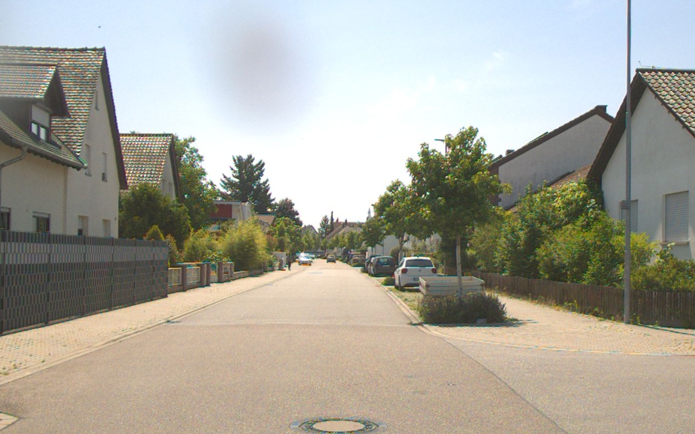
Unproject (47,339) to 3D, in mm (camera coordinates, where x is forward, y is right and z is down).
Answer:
(17001, -5686, 2219)

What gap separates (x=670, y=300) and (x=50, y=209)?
20.4 metres

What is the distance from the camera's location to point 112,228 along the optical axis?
38.7 metres

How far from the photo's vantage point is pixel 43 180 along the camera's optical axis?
28987 mm

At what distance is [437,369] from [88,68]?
27.3m

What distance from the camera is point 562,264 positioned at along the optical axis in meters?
26.6

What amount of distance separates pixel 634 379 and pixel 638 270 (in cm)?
1266

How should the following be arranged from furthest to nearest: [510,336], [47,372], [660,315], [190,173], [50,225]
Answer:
[190,173]
[50,225]
[660,315]
[510,336]
[47,372]

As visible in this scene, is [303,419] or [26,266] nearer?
[303,419]

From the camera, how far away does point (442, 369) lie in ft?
38.6

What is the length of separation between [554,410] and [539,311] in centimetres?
1637

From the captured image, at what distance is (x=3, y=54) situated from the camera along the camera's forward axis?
117 ft

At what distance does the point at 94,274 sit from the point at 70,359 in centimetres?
858

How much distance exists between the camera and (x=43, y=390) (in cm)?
1071

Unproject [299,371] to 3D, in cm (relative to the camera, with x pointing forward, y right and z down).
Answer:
(1164, -64, 196)

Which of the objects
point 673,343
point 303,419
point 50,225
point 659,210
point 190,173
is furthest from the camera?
point 190,173

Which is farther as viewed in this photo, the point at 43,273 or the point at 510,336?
the point at 43,273

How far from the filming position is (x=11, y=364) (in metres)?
13.3

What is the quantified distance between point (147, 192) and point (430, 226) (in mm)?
27129

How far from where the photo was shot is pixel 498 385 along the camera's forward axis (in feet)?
34.2

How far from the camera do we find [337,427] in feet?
25.6

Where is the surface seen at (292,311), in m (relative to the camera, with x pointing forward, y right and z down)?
(25.33, -1.57, 2.60)

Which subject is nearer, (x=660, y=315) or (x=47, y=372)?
(x=47, y=372)
